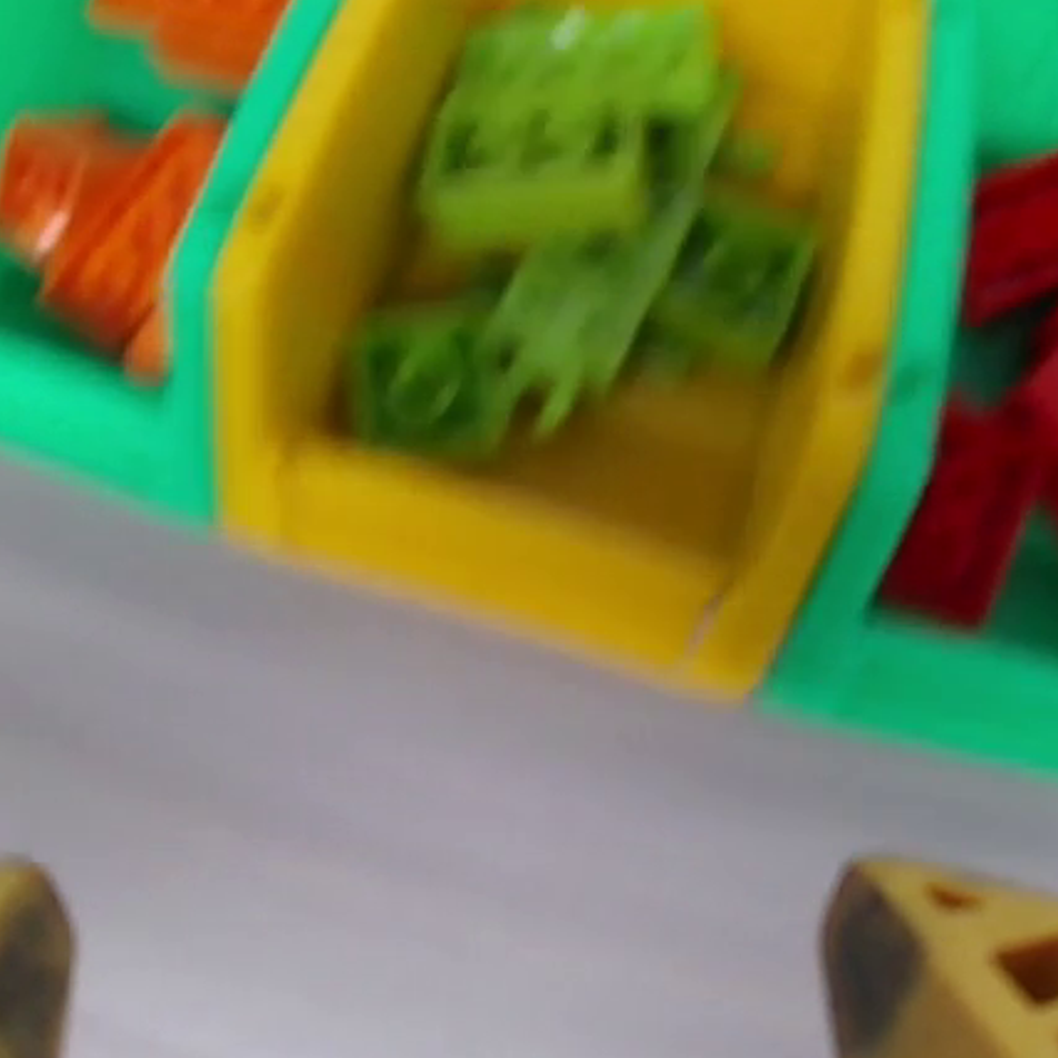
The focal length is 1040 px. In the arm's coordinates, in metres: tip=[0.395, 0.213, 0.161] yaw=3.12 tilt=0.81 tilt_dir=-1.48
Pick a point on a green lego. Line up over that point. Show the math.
Green lego: pixel (729, 298)
Going straight down, the gripper lands at: (545, 821)
Error right in the image ≈ 0.048 m
Error up in the image ≈ 0.118 m
Image right, in the arm's axes = (cos(yaw), sin(yaw)) = (cos(3.12), sin(3.12)) = (-1.000, 0.022)
Image up, in the arm's axes = (-sin(yaw), cos(yaw)) = (-0.022, -1.000)
Move = error right × image right + error up × image up = 0.048 × (-1.000, 0.022) + 0.118 × (-0.022, -1.000) = (-0.051, -0.117) m
New position = tip + move = (0.395, 0.213) + (-0.051, -0.117) = (0.344, 0.096) m
Length of the move = √((-0.051)² + (-0.117)²) = 0.128 m
Lined up to begin with (within 0.02 m)? 0.128 ≥ 0.02, so no
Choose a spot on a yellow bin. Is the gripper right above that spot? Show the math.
Yellow bin: pixel (551, 543)
Going straight down, the gripper lands at: (545, 821)
Error right in the image ≈ 0.004 m
Error up in the image ≈ 0.057 m
Image right, in the arm's axes = (cos(yaw), sin(yaw)) = (cos(3.12), sin(3.12)) = (-1.000, 0.022)
Image up, in the arm's axes = (-sin(yaw), cos(yaw)) = (-0.022, -1.000)
Move = error right × image right + error up × image up = 0.004 × (-1.000, 0.022) + 0.057 × (-0.022, -1.000) = (-0.005, -0.057) m
New position = tip + move = (0.395, 0.213) + (-0.005, -0.057) = (0.390, 0.156) m
Length of the move = √((-0.005)² + (-0.057)²) = 0.057 m
Lined up (within 0.02 m)? 0.057 ≥ 0.02, so no
